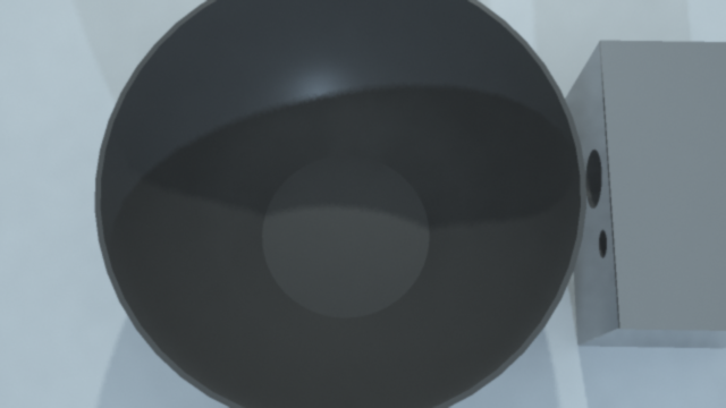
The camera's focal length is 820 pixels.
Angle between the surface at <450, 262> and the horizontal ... 36 deg
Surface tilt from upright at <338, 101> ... 45 deg
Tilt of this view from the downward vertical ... 16 deg
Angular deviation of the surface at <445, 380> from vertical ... 23 deg
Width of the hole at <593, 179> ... 0.028 metres
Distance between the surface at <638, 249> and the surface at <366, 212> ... 0.136 metres
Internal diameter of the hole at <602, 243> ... 0.013 metres
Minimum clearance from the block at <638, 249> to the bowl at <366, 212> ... 0.020 metres
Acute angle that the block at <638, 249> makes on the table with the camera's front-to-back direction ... 1 deg
